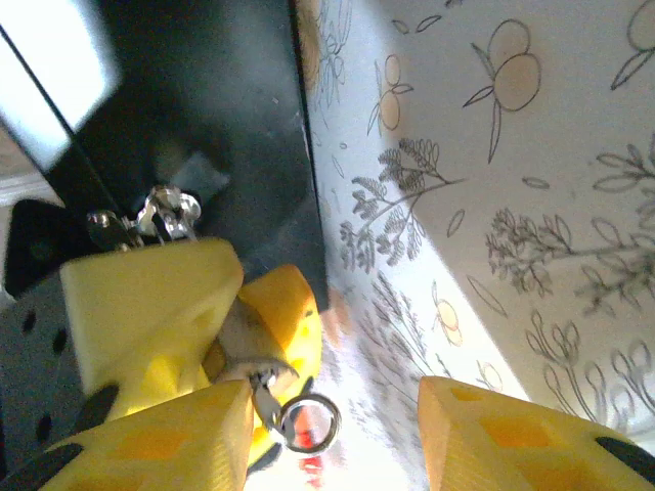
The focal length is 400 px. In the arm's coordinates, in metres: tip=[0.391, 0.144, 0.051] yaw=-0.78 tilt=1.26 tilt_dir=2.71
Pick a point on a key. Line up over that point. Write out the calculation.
Key: at (264, 394)
Where the gripper would land: (480, 346)
Offset right in the picture ≈ -0.011 m
Offset up in the picture ≈ -0.009 m
Picture right, in the arm's axes = (cos(yaw), sin(yaw)) = (cos(-0.78), sin(-0.78)) = (0.711, -0.703)
Picture up, in the arm's axes = (-sin(yaw), cos(yaw)) = (0.703, 0.711)
Move = offset right · picture right + offset up · picture up = -0.011 · (0.711, -0.703) + (-0.009) · (0.703, 0.711) = (-0.014, 0.001) m
New position = tip + move = (0.391, 0.144) + (-0.014, 0.001) = (0.377, 0.145) m
Distance to move = √((-0.014)² + 0.001²) = 0.014 m
Lined up before moving (within 0.02 m)? 0.014 < 0.02, so yes
